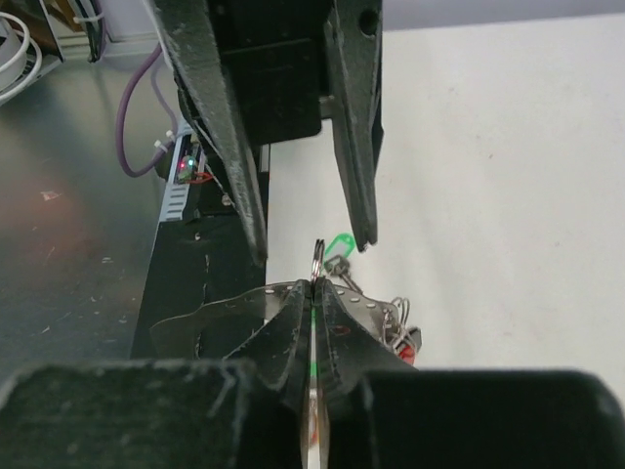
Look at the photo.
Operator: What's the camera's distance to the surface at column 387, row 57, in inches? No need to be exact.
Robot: 25
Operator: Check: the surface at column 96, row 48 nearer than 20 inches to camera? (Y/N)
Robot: N
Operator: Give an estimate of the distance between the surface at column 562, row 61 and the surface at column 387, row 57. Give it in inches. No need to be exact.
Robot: 10
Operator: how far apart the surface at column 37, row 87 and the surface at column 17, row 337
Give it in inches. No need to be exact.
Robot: 17
